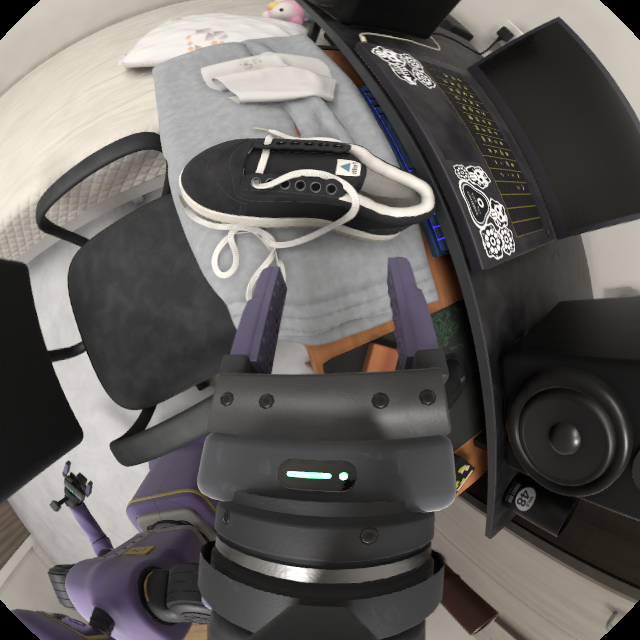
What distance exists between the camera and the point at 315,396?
6.8 cm

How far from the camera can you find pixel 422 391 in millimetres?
63

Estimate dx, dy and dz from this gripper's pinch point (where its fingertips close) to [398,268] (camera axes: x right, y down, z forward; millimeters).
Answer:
(28, 0, -18)

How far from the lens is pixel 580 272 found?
13.81 inches

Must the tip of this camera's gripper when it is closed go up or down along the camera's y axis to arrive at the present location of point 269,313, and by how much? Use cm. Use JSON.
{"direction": "down", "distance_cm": 2.1}

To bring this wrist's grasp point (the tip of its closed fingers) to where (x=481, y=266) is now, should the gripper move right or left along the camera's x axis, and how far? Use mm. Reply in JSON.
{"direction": "right", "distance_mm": 157}

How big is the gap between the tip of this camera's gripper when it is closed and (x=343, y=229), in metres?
0.17

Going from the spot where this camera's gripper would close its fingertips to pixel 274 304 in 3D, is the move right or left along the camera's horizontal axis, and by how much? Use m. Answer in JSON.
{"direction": "left", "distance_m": 0.028}

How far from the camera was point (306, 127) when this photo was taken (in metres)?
0.30

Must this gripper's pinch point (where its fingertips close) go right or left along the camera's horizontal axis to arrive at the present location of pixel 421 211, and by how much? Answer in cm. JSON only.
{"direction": "right", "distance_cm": 9.5}

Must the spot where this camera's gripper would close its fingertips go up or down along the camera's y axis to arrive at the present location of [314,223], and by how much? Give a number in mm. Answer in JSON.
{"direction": "up", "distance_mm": 84}

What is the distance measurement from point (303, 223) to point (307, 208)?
3.6 centimetres

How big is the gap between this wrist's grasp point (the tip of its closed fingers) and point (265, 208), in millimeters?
145

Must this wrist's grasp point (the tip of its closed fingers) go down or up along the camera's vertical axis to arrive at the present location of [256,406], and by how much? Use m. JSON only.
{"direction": "down", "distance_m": 0.048}

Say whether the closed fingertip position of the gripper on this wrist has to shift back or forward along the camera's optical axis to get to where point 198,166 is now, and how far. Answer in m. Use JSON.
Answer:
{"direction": "forward", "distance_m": 0.074}

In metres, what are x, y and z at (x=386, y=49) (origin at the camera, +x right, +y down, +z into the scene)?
(0.093, -0.379, 0.205)

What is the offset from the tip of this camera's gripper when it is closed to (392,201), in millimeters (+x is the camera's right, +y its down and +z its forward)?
(85, -128, 166)

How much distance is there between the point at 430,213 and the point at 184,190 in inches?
10.18

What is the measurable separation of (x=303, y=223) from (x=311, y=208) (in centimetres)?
3.6

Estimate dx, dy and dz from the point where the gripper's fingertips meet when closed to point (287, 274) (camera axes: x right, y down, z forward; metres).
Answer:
(-0.045, -0.028, 0.160)
